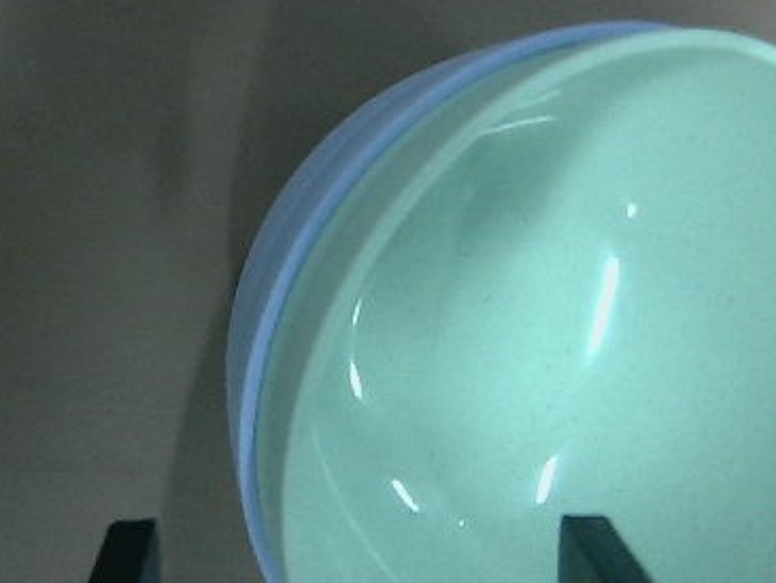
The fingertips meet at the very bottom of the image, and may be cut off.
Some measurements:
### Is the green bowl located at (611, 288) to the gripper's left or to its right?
right

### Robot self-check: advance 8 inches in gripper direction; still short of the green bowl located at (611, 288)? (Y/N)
N

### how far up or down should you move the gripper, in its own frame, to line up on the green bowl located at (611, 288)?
1.0 inches up

